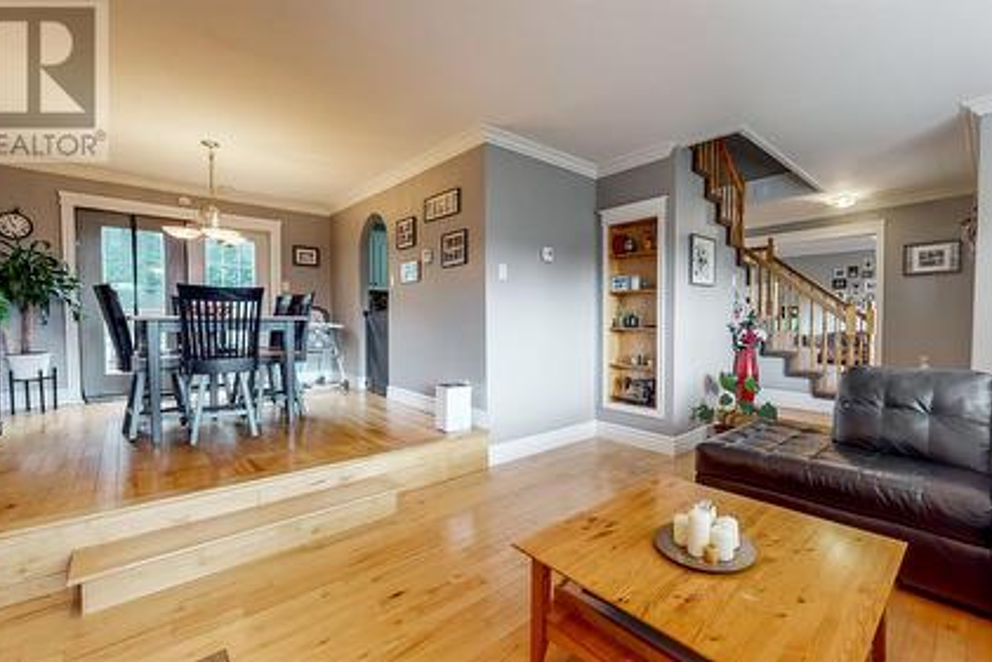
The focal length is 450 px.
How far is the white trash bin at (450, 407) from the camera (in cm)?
336.5
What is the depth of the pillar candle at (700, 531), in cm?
127.1
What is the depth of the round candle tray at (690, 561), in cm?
126.3
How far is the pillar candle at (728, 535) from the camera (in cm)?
127.8
